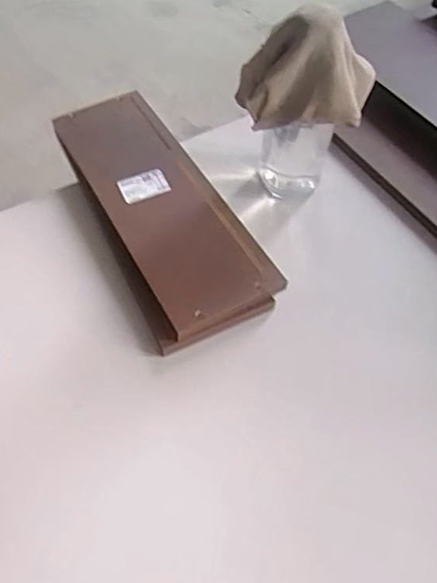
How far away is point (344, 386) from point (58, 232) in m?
0.40

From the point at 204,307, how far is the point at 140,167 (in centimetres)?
24.0

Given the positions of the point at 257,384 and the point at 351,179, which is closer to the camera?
the point at 257,384

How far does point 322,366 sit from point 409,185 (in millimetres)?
274

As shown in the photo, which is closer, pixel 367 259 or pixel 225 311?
pixel 225 311

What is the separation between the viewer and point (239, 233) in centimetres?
67.0

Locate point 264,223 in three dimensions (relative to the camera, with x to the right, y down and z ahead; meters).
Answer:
(0.059, -0.091, 0.730)

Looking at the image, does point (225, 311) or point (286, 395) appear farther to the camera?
point (286, 395)

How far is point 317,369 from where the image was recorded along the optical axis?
26.43 inches

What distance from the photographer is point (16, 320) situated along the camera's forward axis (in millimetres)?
686

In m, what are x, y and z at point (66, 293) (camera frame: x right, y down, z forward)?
(-0.191, 0.002, 0.681)

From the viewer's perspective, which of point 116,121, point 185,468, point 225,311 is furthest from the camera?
point 116,121

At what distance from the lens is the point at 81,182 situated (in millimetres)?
713

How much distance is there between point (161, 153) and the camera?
2.428 ft

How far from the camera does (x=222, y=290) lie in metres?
0.62

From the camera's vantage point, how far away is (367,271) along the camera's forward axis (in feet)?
2.30

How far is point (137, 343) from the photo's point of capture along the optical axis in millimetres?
624

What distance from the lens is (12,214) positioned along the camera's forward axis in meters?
0.74

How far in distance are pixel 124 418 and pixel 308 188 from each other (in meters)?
0.38

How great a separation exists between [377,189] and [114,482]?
1.662ft

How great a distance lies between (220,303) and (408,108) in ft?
1.43

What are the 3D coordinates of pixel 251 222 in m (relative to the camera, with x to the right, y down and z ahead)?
(0.043, -0.093, 0.733)

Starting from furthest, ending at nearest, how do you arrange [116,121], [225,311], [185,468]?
[116,121] > [185,468] > [225,311]
